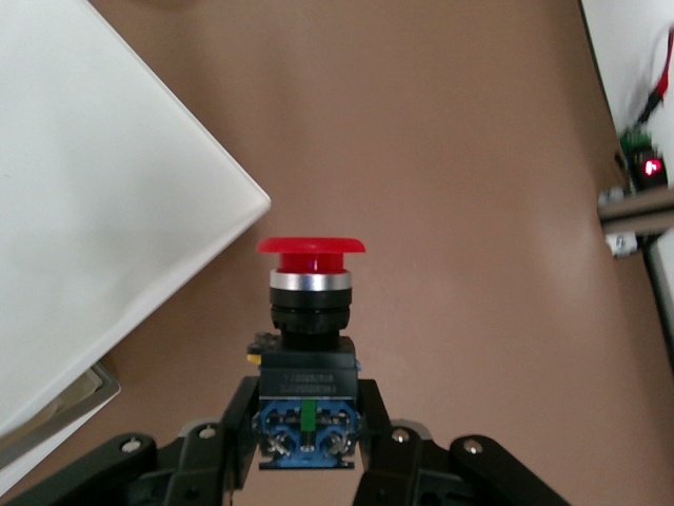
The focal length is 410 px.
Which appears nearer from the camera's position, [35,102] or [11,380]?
[11,380]

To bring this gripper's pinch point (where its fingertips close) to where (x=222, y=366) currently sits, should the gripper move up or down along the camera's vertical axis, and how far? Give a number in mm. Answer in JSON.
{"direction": "down", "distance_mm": 56}

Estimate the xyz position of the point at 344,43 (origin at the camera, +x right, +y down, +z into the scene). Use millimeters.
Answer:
(6, -236, 453)

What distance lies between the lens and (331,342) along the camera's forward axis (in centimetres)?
13.6

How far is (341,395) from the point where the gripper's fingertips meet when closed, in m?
0.038

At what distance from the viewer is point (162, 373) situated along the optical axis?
41.6 centimetres

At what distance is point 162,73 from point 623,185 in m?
0.538

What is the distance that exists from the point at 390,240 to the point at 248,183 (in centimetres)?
19.8

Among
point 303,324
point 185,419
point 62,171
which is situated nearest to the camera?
point 303,324

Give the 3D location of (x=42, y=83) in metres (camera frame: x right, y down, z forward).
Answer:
(-0.210, -0.121, 0.285)

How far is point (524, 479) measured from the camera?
3.82 inches

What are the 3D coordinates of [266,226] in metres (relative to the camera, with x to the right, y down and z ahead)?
(-0.077, -0.030, 0.435)

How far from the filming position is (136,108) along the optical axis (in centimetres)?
29.1

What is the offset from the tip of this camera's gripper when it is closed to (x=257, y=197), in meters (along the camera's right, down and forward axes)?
(-0.049, -0.101, 0.132)

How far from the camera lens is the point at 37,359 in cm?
26.2

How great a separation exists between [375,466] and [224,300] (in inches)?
13.85

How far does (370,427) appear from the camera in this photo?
0.399 ft

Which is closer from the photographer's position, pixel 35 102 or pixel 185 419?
pixel 35 102

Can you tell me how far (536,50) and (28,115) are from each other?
51.0 centimetres

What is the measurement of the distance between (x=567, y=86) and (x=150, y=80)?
0.452 meters

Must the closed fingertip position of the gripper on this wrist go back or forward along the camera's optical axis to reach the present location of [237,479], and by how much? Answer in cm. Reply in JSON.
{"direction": "back", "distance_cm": 4.0}

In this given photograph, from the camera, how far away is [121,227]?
11.20 inches

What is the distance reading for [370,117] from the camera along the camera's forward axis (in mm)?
452

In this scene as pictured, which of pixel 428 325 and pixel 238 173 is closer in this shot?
pixel 238 173

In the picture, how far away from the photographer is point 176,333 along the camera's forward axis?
0.420 m

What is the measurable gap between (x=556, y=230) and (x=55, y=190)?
48.6cm

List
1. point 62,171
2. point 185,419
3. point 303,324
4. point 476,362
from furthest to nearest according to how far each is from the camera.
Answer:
point 476,362
point 185,419
point 62,171
point 303,324
